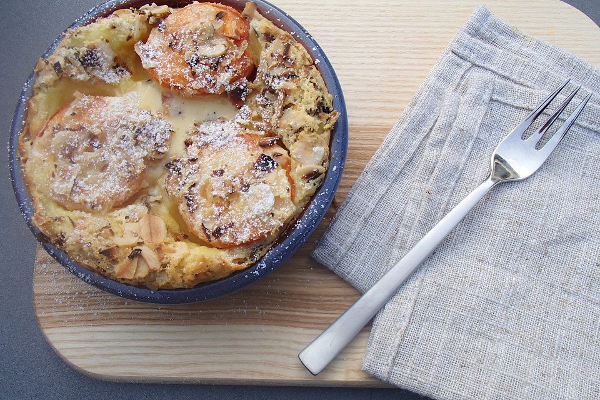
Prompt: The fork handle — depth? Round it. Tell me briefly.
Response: Close to 0.35 m.

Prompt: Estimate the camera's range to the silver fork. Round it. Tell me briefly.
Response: About 0.36 m from the camera.

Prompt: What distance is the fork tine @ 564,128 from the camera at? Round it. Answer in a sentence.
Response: The camera is 0.36 m from the fork tine @ 564,128.

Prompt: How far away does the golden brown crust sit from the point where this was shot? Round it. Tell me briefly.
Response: 0.33 m from the camera.

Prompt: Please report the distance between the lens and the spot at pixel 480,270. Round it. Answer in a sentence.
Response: I'd say 0.35 m.

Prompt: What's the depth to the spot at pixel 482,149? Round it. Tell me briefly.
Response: About 0.37 m from the camera.

